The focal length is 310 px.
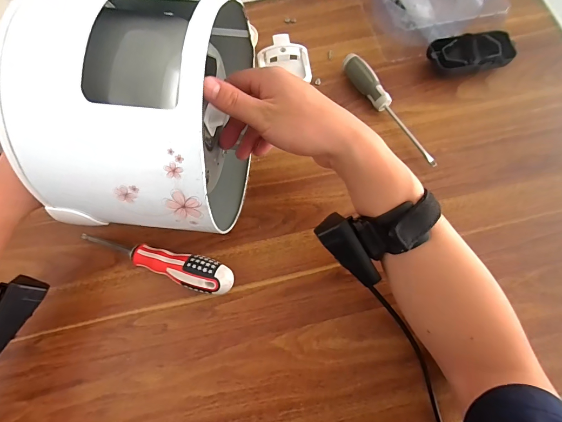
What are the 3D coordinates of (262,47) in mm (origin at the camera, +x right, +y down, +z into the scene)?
(-26, -232, 447)

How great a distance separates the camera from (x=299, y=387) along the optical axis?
320 millimetres

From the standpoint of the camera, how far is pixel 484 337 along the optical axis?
0.797 ft

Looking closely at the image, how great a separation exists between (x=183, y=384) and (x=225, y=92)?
0.287 meters

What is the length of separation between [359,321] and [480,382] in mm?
118

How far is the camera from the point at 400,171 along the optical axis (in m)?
0.248

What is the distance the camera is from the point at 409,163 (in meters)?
0.411

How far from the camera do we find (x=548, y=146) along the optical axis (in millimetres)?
409

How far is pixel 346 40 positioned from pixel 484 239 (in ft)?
1.099

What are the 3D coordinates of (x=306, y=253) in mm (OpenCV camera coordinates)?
(30, 49, 365)

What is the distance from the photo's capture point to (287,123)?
0.251m

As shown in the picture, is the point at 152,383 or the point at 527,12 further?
the point at 527,12

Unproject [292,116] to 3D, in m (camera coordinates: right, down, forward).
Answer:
(0.009, -0.075, 0.249)

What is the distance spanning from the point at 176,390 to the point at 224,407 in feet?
0.170

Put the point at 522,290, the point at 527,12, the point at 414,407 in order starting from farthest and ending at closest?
the point at 527,12 > the point at 522,290 > the point at 414,407

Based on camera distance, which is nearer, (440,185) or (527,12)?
(440,185)

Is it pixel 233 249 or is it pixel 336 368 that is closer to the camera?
pixel 336 368

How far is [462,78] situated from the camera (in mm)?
438

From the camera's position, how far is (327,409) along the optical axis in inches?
12.33

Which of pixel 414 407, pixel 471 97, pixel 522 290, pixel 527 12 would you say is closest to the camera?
pixel 414 407

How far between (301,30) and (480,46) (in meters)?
0.251

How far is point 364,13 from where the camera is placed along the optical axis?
485 millimetres

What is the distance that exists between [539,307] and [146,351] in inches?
16.78
